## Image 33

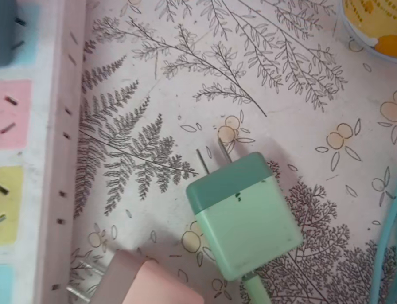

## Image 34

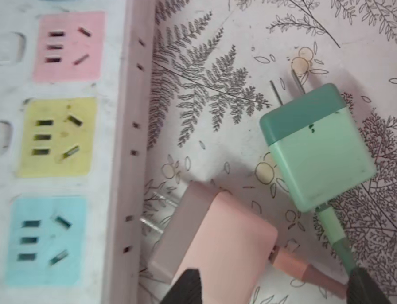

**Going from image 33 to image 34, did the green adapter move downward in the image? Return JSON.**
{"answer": "no"}

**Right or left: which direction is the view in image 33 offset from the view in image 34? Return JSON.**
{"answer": "right"}

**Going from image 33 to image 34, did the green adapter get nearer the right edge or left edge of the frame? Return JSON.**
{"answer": "right edge"}

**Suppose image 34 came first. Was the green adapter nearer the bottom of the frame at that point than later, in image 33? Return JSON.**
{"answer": "no"}

